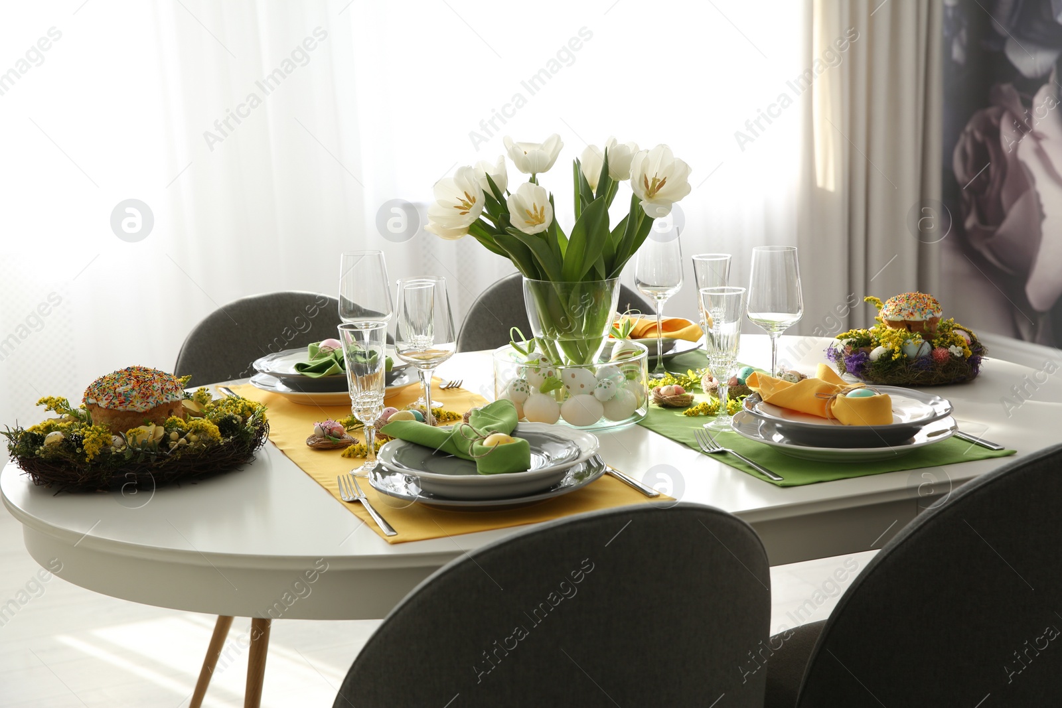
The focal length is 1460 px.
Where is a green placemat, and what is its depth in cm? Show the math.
Pixel: (807, 467)
Edges: (642, 423), (1014, 451)
Size in the image = √((1014 − 642)² + (451 − 423)²) = 373 px
Actual size ≈ 47.5 cm
Distance from the camera = focal length × actual size / size in the image = 1460 × 47.5 / 373 = 185.9 cm
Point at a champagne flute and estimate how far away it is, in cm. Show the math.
Pixel: (366, 378)
Edges: (364, 320), (368, 476)
Size in the image = √((368 − 364)² + (476 − 320)²) = 156 px
Actual size ≈ 19.4 cm
Distance from the camera = focal length × actual size / size in the image = 1460 × 19.4 / 156 = 181.6 cm
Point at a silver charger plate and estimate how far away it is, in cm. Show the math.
Pixel: (419, 495)
Edges: (373, 488), (605, 472)
Size in the image = √((605 − 373)² + (488 − 472)²) = 233 px
Actual size ≈ 27.8 cm
Distance from the camera = focal length × actual size / size in the image = 1460 × 27.8 / 233 = 174.2 cm
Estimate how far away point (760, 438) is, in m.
1.88
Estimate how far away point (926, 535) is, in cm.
151.1
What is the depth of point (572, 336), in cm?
204.8
